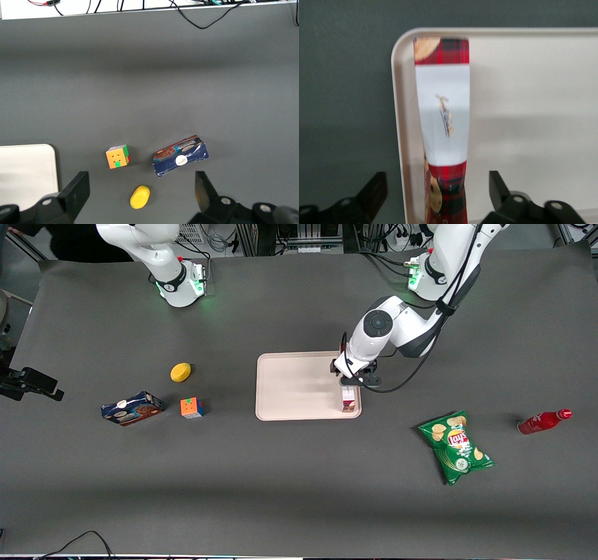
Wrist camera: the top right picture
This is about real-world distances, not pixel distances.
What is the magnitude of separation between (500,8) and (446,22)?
0.06m

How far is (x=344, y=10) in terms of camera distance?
7.25 inches

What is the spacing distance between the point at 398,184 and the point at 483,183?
0.11 meters

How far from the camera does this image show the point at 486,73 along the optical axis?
21.3 cm

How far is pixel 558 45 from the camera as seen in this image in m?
0.21

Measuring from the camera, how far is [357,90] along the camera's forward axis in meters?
0.20

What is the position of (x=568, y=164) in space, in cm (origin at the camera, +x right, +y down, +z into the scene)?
(16.5, 7.0, 25.1)

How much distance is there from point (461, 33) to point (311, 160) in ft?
0.75

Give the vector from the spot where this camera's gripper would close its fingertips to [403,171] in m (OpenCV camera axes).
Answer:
(-0.042, 0.015, 0.049)

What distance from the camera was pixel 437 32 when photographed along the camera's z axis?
19.5cm

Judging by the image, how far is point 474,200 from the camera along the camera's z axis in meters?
0.25

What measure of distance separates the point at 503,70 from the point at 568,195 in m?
0.21

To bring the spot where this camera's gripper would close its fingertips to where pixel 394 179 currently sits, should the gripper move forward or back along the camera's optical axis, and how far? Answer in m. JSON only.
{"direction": "forward", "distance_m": 0.065}

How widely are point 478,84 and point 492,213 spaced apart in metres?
0.15

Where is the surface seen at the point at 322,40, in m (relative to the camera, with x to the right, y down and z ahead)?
(-0.132, -0.078, 0.188)

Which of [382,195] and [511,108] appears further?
[511,108]

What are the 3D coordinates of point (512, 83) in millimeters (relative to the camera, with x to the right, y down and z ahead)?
(76, -37, 219)

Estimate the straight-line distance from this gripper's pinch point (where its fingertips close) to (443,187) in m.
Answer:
0.02

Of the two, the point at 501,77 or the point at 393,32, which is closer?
the point at 393,32

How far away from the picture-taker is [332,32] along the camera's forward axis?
187mm

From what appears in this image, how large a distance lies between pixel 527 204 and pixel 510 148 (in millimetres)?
141

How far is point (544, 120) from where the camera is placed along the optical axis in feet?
0.77

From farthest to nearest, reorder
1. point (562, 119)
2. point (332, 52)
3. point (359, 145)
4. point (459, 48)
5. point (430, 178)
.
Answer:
point (562, 119)
point (359, 145)
point (332, 52)
point (430, 178)
point (459, 48)

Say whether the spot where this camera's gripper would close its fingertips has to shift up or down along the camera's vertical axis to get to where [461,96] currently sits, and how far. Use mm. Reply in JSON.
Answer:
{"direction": "up", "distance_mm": 65}

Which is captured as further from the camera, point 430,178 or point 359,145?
point 359,145

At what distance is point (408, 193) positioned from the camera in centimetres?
22.6

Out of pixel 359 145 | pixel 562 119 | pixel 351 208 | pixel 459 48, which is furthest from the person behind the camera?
pixel 562 119
